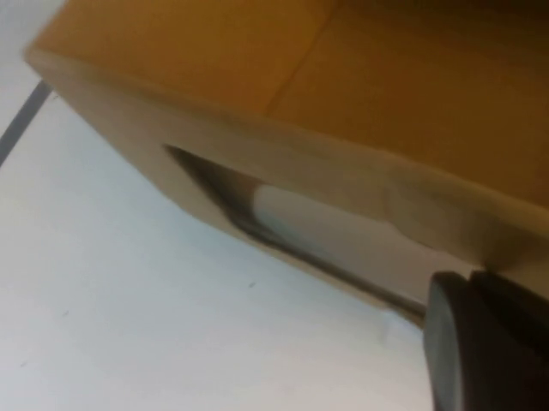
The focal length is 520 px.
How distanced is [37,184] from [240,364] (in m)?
0.314

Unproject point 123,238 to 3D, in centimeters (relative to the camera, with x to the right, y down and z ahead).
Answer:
(-13.6, 2.5, 48.7)

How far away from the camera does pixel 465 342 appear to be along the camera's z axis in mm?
73

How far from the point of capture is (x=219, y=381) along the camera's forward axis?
0.391 meters

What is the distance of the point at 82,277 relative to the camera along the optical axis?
47.6 cm

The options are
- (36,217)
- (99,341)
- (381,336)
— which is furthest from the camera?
(36,217)

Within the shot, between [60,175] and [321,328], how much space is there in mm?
333

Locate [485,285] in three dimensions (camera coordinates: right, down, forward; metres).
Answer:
(0.042, 0.014, 0.101)

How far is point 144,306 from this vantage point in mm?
442

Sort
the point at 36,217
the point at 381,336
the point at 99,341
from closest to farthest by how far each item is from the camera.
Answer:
the point at 381,336
the point at 99,341
the point at 36,217

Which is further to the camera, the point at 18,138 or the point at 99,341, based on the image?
the point at 18,138

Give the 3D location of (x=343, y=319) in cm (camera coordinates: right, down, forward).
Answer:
(5.7, 8.1, 38.7)

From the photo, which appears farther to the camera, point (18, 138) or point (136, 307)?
point (18, 138)

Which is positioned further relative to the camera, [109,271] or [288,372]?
[109,271]

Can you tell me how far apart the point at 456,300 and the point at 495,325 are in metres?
0.013

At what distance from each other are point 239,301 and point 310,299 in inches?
2.31

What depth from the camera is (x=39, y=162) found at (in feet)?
1.889

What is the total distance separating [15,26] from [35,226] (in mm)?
359

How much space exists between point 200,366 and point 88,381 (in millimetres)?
96

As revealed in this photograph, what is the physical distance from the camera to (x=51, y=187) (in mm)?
549

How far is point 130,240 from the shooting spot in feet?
1.586

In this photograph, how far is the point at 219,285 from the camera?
433 mm

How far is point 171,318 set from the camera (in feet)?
1.409
